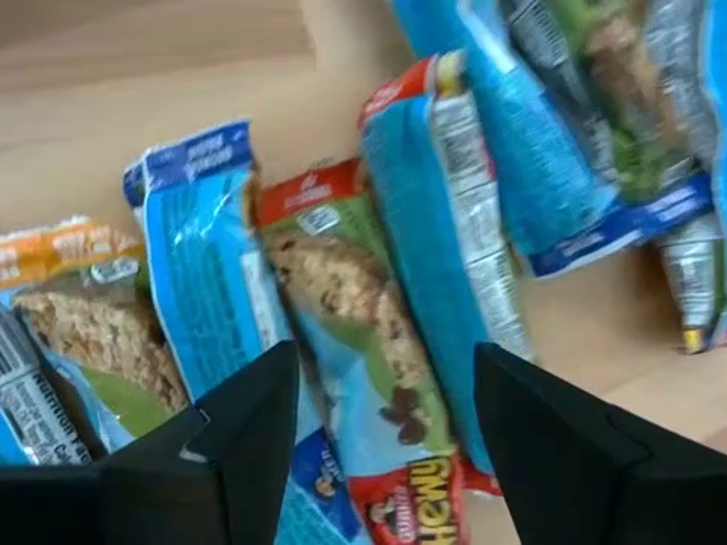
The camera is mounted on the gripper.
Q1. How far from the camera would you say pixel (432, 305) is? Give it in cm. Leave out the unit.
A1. 13.6

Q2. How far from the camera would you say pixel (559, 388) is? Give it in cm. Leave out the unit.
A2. 8.2

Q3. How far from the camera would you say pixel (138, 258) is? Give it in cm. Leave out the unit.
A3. 12.5

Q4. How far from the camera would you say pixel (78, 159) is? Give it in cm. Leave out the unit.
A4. 13.0

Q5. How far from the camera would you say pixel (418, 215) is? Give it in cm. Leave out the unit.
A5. 13.2

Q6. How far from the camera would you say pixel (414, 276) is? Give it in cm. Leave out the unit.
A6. 13.6

